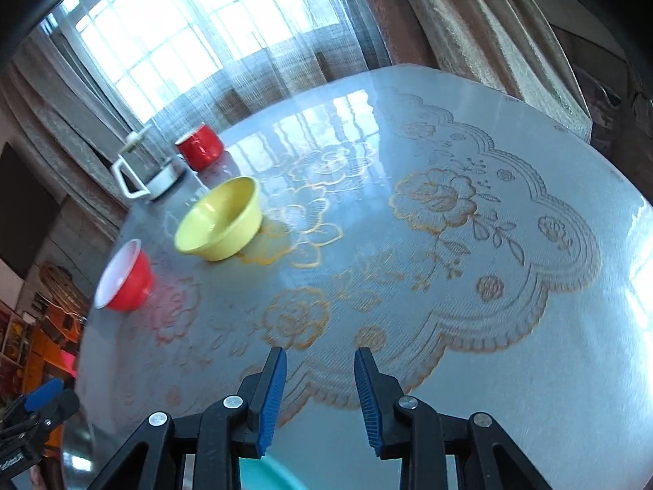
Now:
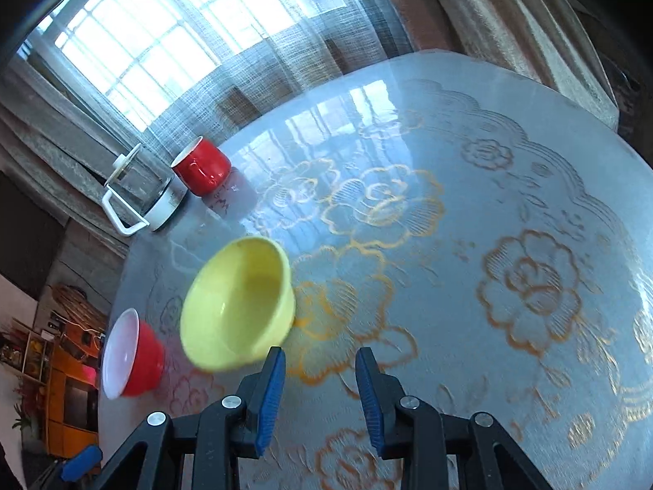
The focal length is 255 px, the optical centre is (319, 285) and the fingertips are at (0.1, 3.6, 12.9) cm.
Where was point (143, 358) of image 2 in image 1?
[133, 280]
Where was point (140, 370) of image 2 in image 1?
[130, 291]
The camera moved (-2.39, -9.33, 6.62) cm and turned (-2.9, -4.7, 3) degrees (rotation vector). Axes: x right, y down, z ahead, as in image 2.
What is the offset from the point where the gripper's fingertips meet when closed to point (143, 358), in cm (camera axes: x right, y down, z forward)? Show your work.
Match in image 1: (133, 280)
Lens distortion: too large to triangulate
Depth by eye ≈ 21.5 cm
Right of the camera ≈ -18.8 cm
Down from the camera ≈ 7.8 cm
From the fingertips = (right, down, depth) - fingertips = (-18.8, 7.8, 21.5) - (0.1, 3.6, 12.9) = (-18.9, 4.2, 8.6) cm
Between the fingers? no
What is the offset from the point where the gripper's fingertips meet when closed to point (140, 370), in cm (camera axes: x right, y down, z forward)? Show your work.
Match in image 1: (130, 291)
Lens distortion: too large to triangulate
Depth by eye ≈ 21.1 cm
Right of the camera ≈ -19.1 cm
Down from the camera ≈ 9.1 cm
From the fingertips = (right, down, depth) - fingertips = (-19.1, 9.1, 21.1) - (0.1, 3.6, 12.9) = (-19.2, 5.5, 8.2) cm
Between the fingers? no
